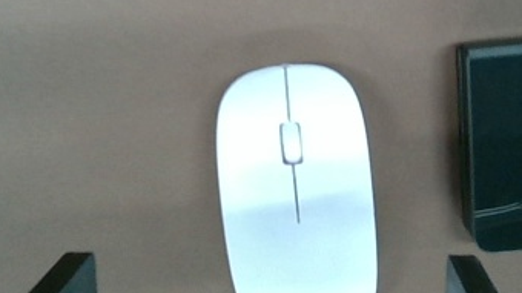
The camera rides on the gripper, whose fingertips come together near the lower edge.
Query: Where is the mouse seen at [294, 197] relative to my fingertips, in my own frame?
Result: 5 mm right / 8 mm up / 57 mm forward
